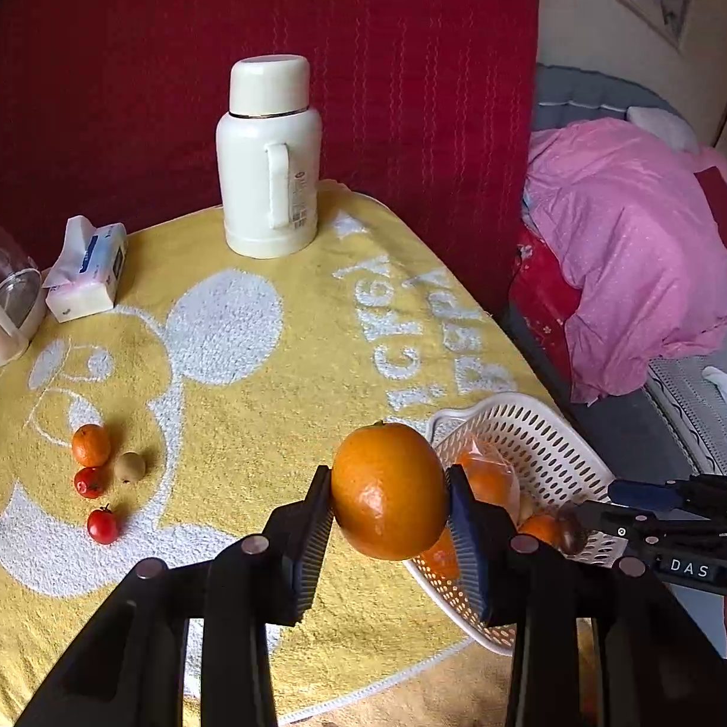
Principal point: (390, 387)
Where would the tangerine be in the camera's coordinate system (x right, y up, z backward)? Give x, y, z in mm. (-257, -55, -235)
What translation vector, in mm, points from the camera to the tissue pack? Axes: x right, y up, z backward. (-355, 126, -307)
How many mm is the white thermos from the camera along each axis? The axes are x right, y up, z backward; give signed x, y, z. (-117, 214, -297)
